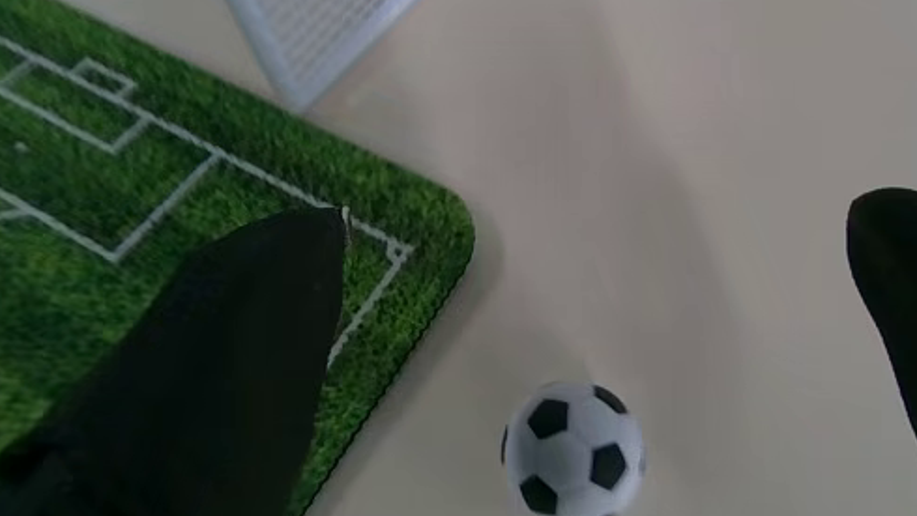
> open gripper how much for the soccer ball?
about 0.023 metres
